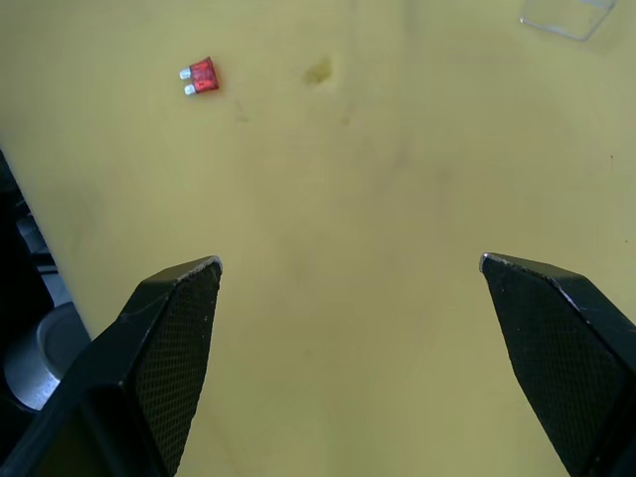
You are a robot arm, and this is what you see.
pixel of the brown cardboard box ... not in the image
depth to point <317, 122> ... 19.8 cm
point <361, 18> → the red fuse @ <201, 76> length ... 8.9 cm
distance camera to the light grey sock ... no light grey sock in this image
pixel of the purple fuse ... no purple fuse visible
point <300, 144> depth ... 19.7 cm
